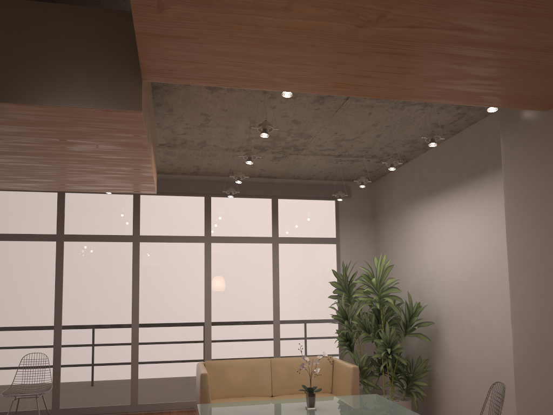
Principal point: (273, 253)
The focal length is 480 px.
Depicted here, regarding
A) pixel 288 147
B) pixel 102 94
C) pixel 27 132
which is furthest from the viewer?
pixel 288 147

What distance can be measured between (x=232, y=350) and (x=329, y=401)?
100 inches

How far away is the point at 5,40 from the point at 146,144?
0.96 m

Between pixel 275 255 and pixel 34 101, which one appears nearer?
pixel 34 101

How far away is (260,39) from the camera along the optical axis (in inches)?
87.5

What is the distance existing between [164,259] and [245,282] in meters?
1.23

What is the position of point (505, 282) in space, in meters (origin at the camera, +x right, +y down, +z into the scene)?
(2.24, 0.28, 4.59)

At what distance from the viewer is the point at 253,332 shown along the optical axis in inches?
278

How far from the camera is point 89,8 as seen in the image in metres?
2.61

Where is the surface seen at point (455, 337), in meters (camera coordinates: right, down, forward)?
(2.07, 0.95, 5.40)

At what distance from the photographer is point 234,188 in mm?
7148

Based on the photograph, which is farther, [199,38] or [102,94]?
[102,94]

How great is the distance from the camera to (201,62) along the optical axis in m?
2.44

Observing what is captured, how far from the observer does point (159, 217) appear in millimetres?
6928

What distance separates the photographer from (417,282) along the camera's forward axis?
6.26m

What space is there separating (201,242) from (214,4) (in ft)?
17.1

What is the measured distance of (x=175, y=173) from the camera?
6.97 m

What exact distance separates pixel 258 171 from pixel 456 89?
168 inches

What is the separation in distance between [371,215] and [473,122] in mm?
2741

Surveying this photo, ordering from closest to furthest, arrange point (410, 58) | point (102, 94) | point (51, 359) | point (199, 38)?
point (199, 38) → point (410, 58) → point (102, 94) → point (51, 359)

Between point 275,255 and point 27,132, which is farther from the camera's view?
point 275,255

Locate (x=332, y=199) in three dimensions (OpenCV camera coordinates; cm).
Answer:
(94, -86, 749)

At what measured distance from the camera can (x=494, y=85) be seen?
2.75 meters
